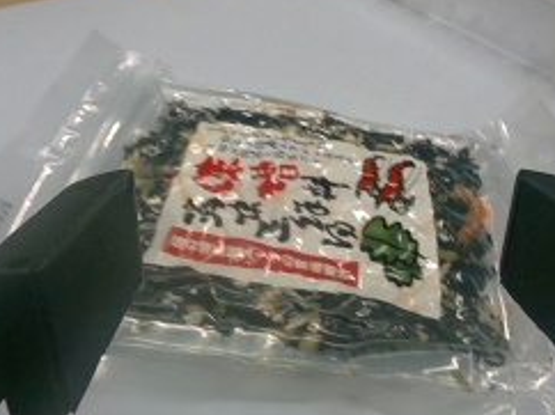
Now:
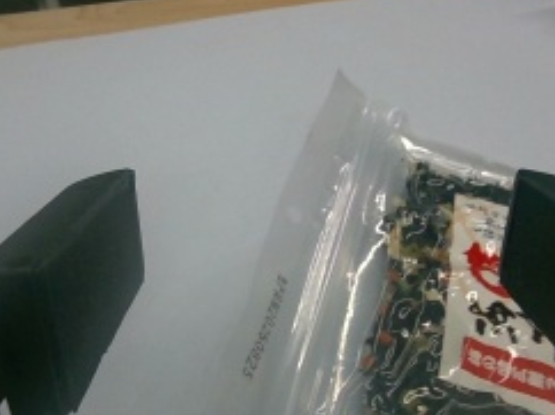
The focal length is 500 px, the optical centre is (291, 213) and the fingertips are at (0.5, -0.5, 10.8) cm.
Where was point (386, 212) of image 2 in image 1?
[128, 142]
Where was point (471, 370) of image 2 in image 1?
[172, 252]
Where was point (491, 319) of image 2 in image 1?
[201, 211]
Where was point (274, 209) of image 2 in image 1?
[0, 151]
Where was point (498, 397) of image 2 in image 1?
[192, 269]
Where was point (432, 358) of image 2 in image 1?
[139, 248]
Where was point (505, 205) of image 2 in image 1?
[247, 124]
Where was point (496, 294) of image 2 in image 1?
[214, 193]
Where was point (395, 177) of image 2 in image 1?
[147, 114]
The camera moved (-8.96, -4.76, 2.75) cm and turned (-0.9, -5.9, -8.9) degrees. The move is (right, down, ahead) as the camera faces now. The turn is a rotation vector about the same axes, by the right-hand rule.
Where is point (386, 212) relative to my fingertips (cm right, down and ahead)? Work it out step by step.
Same point in image 1: (128, 142)
Lens distortion: small
Corrected for the turn = (128, 142) rotated by (0.9, 5.9, 8.9) degrees = (196, 116)
Shift in x = 196 − 386 = -190 px
Pixels from centre = 196 − 291 = -95 px
Depth = (focal length × move right − pixels from centre × move ahead) / shift = (500 × (-8.96) − (-95) × 2.75) / (-190) = (-4480 − (-261.25)) / (-190) = -4218.75 / (-190) = 22.2 cm
Right of the camera = (x − centre x) × depth / focal length = (386 − 291) × 22.2 / 500 = 4.2 cm
Down from the camera = (y − centre y) × depth / focal length = (212 − 213) × 22.2 / 500 = 0.0 cm
From the fingertips = (right, down, depth) − fingertips = (4.2, 0.0, 22.2) − (0.5, -0.5, 10.8) = (3.7, 0.5, 11.4) cm
Is that point where the fingertips would close? no
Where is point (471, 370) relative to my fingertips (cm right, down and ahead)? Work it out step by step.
Same point in image 1: (172, 252)
Lens distortion: small
Corrected for the turn = (172, 252) rotated by (0.9, 5.9, 8.9) degrees = (221, 229)
Shift in x = 221 − 471 = -250 px
Pixels from centre = 221 − 291 = -70 px
Depth = (focal length × move right − pixels from centre × move ahead) / shift = (500 × (-8.96) − (-70) × 2.75) / (-250) = (-4480 − (-192.5)) / (-250) = -4287.5 / (-250) = 17.1 cm
Right of the camera = (x − centre x) × depth / focal length = (471 − 291) × 17.1 / 500 = 6.2 cm
Down from the camera = (y − centre y) × depth / focal length = (370 − 213) × 17.1 / 500 = 5.4 cm
From the fingertips = (right, down, depth) − fingertips = (6.2, 5.4, 17.1) − (0.5, -0.5, 10.8) = (5.7, 5.9, 6.3) cm
Is that point where the fingertips would close? no
